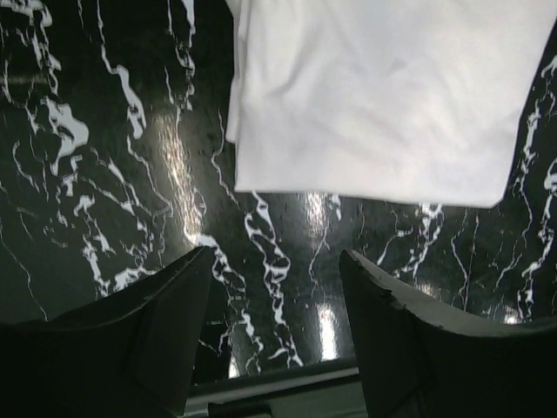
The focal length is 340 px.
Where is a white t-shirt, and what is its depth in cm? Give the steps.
Pixel: (383, 96)
Edge pixels: (230, 103), (525, 103)
Apparent size = 525 - 230 = 295 px
Actual size ≈ 23.2 cm
Depth = focal length × actual size / apparent size = 340 × 23.2 / 295 = 26.7 cm
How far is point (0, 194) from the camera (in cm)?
27.3
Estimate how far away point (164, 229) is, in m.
0.302
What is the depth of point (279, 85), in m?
0.243
